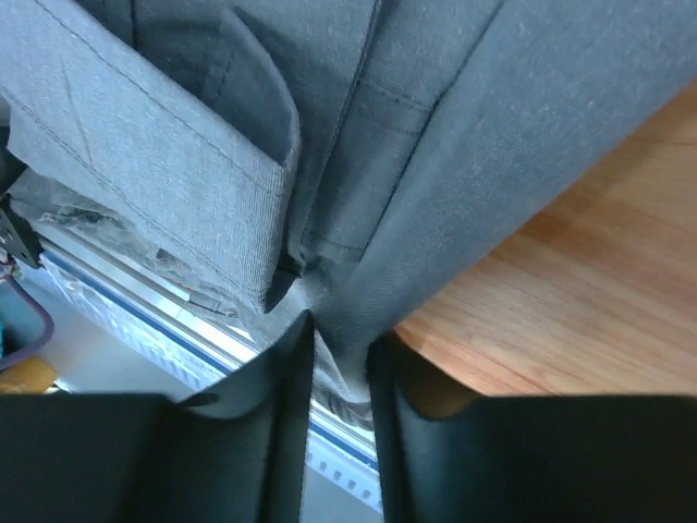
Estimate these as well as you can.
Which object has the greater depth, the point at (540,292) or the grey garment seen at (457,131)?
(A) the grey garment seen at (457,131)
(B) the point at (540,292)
B
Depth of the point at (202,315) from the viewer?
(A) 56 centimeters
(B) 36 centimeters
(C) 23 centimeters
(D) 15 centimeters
C
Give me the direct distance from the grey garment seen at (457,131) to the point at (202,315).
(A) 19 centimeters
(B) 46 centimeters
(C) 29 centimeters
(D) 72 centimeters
A
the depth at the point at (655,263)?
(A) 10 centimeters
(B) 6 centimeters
A
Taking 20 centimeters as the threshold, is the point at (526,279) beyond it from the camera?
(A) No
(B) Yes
A
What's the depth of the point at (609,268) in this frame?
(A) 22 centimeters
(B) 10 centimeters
B
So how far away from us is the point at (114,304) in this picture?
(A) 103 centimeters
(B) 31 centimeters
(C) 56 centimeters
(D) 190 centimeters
B
